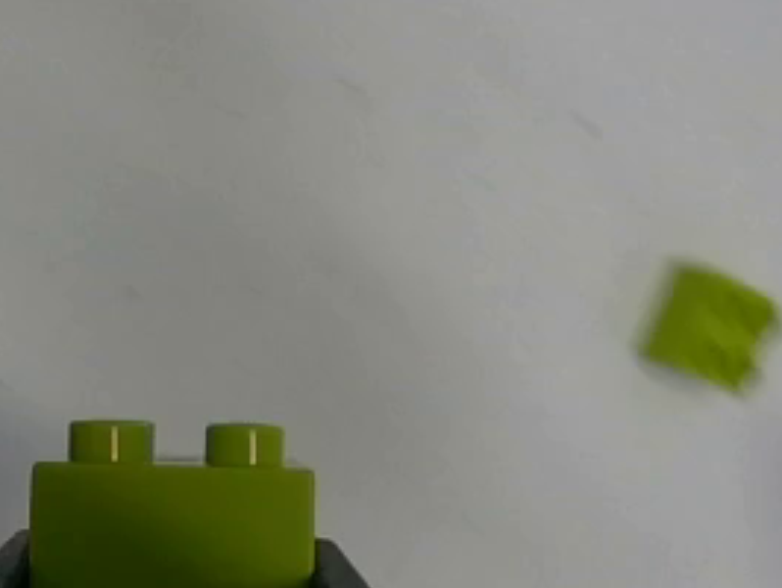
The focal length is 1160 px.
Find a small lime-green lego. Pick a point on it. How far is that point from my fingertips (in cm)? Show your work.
Where the fingertips would meet: pixel (176, 559), depth ~ 14.9 cm
Small lime-green lego: pixel (171, 518), depth ~ 13.4 cm
Forward = object depth - fingertip depth = 13.4 - 14.9 = -1.5 cm
Right of the fingertips ~ 0.0 cm
Down from the fingertips ~ -0.6 cm
Total distance = sqrt(forward**2 + right**2 + down**2) = sqrt((-1.5)**2 + 0.0**2 + (-0.6)**2) = 1.6 cm
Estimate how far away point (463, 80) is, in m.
0.304
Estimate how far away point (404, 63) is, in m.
0.296
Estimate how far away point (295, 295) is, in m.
0.303
